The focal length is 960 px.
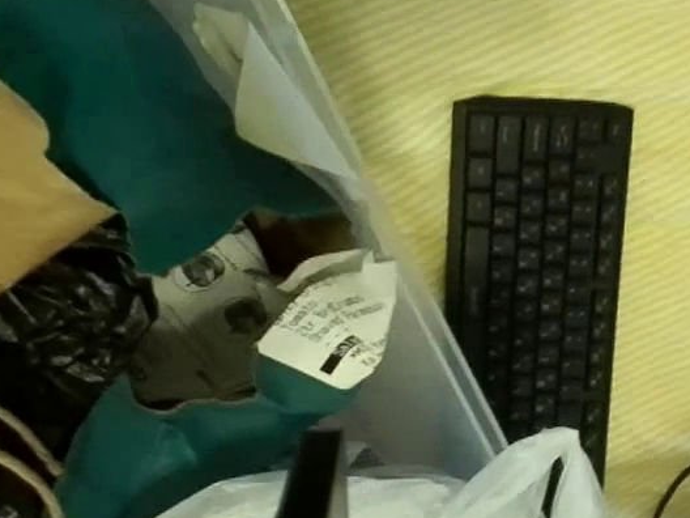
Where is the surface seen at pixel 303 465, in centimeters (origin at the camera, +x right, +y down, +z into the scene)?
(-0.6, 3.0, 14.0)

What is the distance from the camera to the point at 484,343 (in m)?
0.670

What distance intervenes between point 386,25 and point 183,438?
331 mm

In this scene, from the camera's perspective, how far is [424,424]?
448mm

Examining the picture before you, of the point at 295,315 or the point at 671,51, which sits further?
the point at 671,51

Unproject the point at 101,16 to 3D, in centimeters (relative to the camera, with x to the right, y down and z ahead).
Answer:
(-8.8, -8.8, 36.9)

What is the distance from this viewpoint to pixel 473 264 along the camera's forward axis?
0.655m

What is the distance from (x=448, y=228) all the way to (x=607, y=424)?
0.657 ft

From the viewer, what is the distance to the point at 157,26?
1.246ft

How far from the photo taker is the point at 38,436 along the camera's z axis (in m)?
0.387

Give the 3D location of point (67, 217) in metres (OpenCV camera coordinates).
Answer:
(-0.103, -0.015, 0.372)

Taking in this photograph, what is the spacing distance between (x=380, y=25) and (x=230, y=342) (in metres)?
0.295

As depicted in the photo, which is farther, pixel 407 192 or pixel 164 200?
pixel 407 192

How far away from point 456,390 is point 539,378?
11.10 inches

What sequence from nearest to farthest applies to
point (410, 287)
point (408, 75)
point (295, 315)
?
1. point (295, 315)
2. point (410, 287)
3. point (408, 75)

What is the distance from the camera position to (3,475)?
1.260 feet

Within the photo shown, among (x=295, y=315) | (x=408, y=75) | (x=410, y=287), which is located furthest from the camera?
(x=408, y=75)

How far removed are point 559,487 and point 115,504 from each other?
0.201m

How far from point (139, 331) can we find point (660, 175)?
43.8cm

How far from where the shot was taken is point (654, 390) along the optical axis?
72.4cm

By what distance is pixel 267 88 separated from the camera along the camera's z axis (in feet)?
1.162

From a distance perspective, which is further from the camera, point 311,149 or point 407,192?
point 407,192

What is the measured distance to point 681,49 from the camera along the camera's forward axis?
0.666 meters
